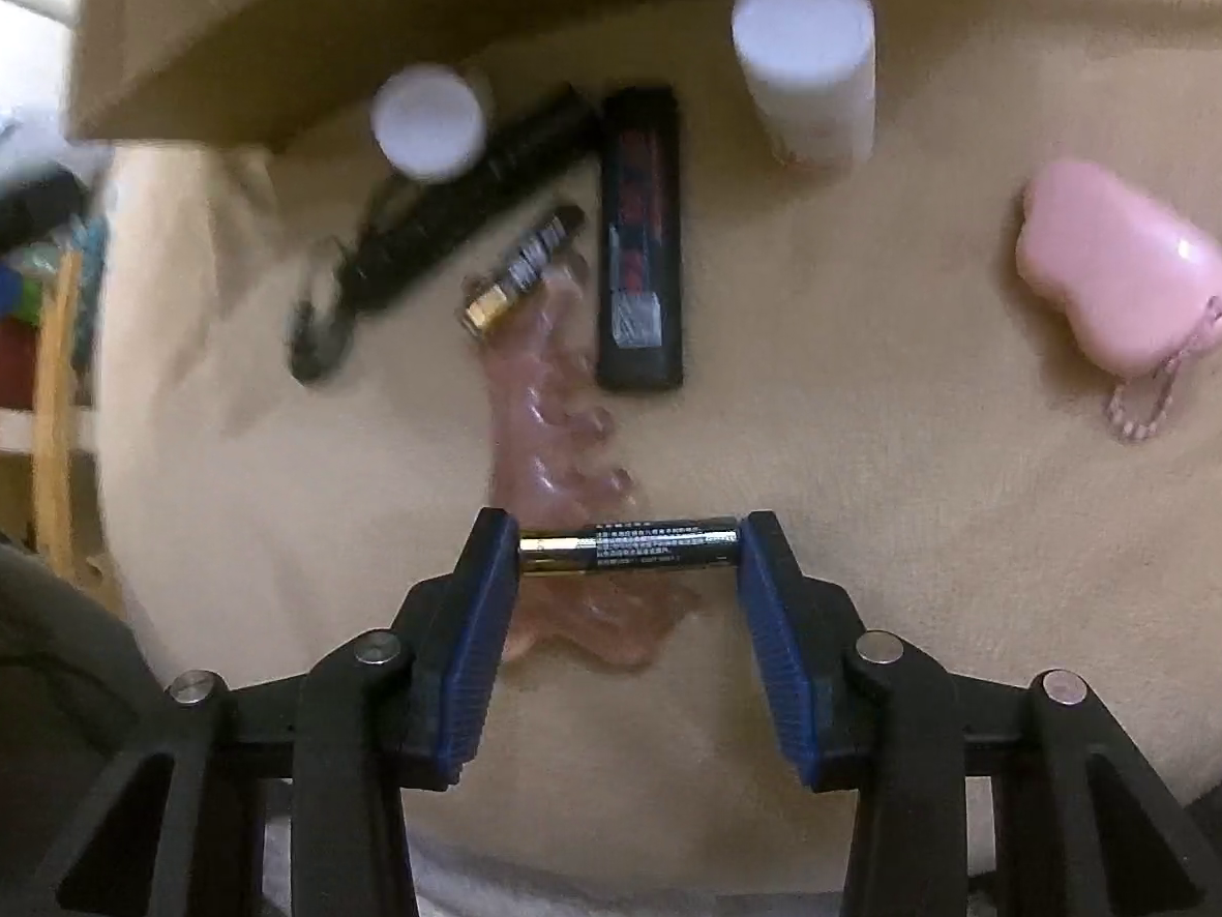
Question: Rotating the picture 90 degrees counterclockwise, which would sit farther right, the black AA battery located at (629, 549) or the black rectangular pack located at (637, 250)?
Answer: the black AA battery

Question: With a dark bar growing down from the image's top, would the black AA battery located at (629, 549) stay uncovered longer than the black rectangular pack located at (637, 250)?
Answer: yes

